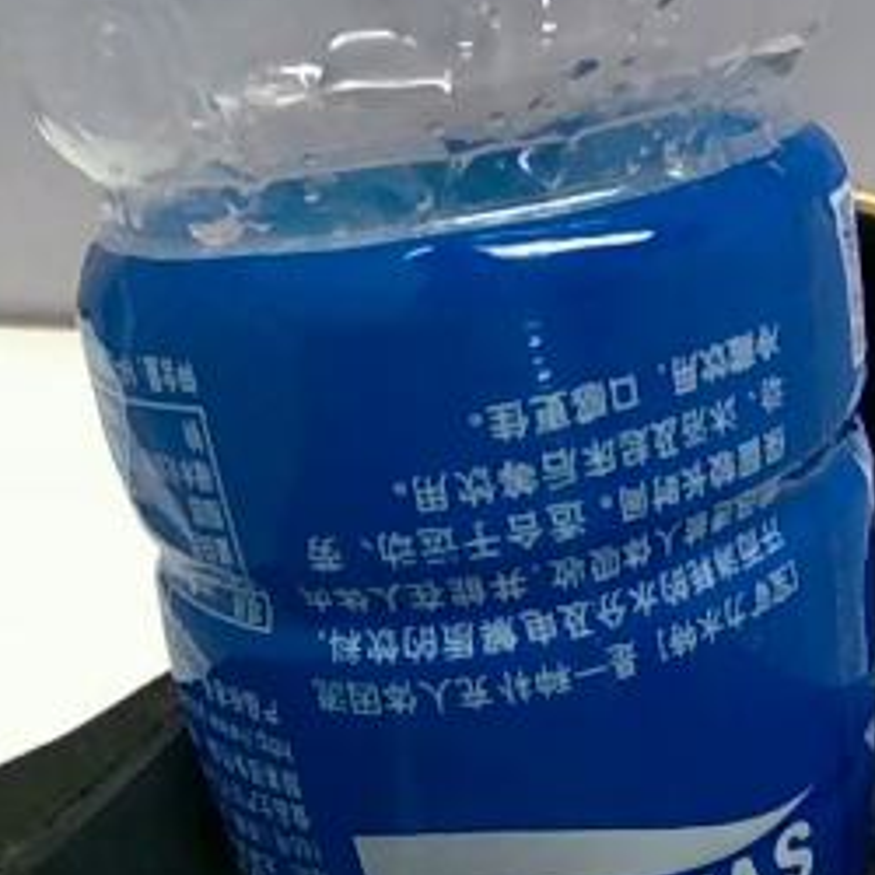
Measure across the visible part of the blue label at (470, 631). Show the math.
True size ≈ 5.5 cm
Edge pixels: (176, 676), (868, 571)
Apparent size = √((868 − 176)² + (676 − 571)²) = 700 px
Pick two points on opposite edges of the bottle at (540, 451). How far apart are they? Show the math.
True size ≈ 5.4 cm
Edge pixels: (136, 503), (855, 412)
Apparent size = √((855 − 136)² + (503 − 412)²) = 725 px
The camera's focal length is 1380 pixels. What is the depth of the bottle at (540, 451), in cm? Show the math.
Distance = focal length × true size / apparent size = 1380 × 5.4 / 725 = 10.3 cm
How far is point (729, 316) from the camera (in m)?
0.093
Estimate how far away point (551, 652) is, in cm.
9.4
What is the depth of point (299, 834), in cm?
10.4
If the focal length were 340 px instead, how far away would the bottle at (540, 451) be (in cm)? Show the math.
Distance = focal length × true size / apparent size = 340 × 5.4 / 725 = 2.5 cm
